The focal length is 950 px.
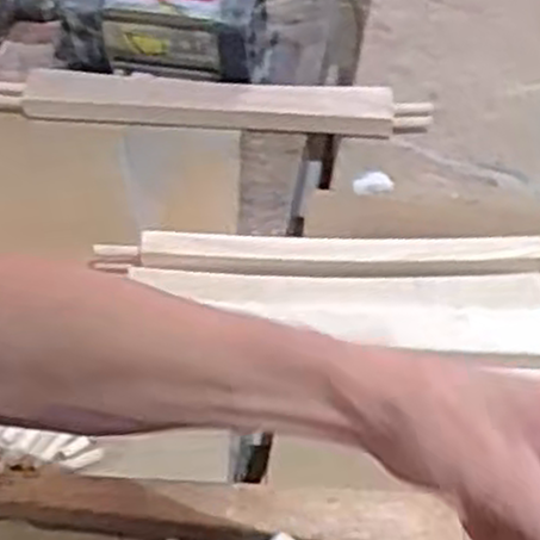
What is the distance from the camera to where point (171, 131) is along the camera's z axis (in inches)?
37.96

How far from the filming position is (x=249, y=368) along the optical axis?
0.419 metres

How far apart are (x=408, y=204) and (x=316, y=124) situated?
0.123 meters

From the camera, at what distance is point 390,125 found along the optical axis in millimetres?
961

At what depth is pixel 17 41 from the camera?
3.431 ft

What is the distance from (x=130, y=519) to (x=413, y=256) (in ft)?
1.077

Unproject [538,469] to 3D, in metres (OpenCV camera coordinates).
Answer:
(0.104, 0.078, 0.361)

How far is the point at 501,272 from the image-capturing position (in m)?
0.831

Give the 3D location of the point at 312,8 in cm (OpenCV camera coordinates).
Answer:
(4.9, -29.1, 107.8)

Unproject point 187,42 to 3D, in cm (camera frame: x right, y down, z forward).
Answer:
(-8.0, -22.5, 96.2)

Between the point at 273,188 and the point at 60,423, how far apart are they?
0.497 meters

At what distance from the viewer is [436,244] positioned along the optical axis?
0.839 m

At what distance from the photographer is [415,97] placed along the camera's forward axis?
101.0cm

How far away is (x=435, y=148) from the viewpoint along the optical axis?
964 millimetres

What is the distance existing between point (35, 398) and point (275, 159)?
541 millimetres

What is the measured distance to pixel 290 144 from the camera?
955 millimetres

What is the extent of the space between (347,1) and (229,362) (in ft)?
2.579
